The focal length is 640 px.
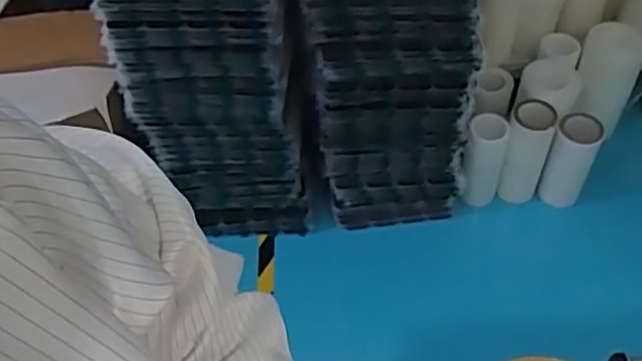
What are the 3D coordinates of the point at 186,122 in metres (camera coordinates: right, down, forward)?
(-0.289, -0.126, 1.393)

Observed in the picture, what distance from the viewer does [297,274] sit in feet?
5.284

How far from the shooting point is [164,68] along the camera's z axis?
50.11 inches

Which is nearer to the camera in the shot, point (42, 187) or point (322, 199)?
point (42, 187)

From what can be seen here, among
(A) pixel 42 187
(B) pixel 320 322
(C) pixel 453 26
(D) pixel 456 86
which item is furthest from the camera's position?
(B) pixel 320 322

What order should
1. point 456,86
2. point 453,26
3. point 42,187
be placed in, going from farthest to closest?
1. point 456,86
2. point 453,26
3. point 42,187

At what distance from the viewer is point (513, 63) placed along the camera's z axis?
1.789 metres

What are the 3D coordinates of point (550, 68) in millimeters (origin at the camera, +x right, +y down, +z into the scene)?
(573, -278, 1569)

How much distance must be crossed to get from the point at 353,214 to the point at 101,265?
146.6cm

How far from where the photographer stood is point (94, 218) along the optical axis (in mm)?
202

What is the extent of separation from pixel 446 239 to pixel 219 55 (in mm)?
785

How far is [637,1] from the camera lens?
1.778 metres

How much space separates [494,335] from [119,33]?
103.8 cm

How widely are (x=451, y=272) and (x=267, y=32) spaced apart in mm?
786

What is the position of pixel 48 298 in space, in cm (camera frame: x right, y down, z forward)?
(-7.5, 3.3, 18.2)

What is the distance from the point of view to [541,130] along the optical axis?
5.002 feet

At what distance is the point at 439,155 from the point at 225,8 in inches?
24.29

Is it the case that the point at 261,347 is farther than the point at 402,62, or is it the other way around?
the point at 402,62

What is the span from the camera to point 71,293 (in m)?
0.188

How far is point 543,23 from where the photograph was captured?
5.671 ft

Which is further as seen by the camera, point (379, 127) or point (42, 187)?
point (379, 127)

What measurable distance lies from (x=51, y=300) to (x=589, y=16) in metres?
1.825

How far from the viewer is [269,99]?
127.9 centimetres
